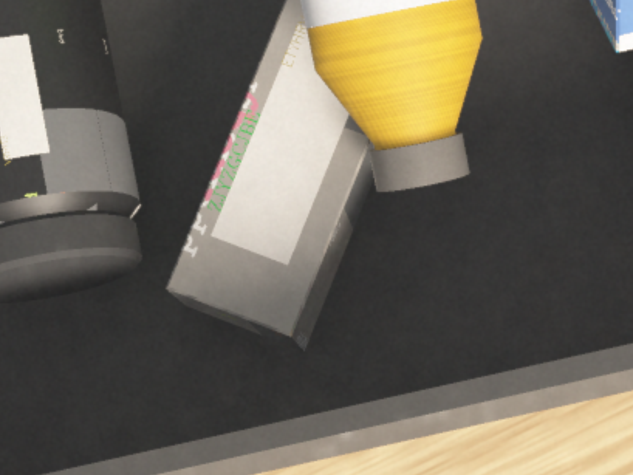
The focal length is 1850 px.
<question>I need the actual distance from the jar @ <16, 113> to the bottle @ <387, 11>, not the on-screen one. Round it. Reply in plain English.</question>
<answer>The distance separating the jar @ <16, 113> and the bottle @ <387, 11> is roughly 12 cm.</answer>
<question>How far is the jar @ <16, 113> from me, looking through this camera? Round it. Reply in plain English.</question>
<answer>The z-distance from the camera to the jar @ <16, 113> is 59 cm.</answer>
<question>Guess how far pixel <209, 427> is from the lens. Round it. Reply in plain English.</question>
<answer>The photo places pixel <209, 427> at a depth of 63 cm.</answer>
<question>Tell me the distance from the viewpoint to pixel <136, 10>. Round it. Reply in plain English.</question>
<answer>Pixel <136, 10> appears at a camera distance of 66 cm.</answer>
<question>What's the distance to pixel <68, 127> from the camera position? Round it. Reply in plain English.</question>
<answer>Looking through the camera, pixel <68, 127> is about 59 cm away.</answer>
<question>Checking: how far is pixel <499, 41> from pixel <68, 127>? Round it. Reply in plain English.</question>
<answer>From pixel <499, 41> to pixel <68, 127> it is 16 cm.</answer>
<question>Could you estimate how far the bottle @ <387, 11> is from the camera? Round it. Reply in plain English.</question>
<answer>Seen from the camera, the bottle @ <387, 11> lies at a depth of 55 cm.</answer>
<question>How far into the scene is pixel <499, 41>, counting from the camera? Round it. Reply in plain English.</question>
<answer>The distance between the lens and pixel <499, 41> is 65 cm.</answer>
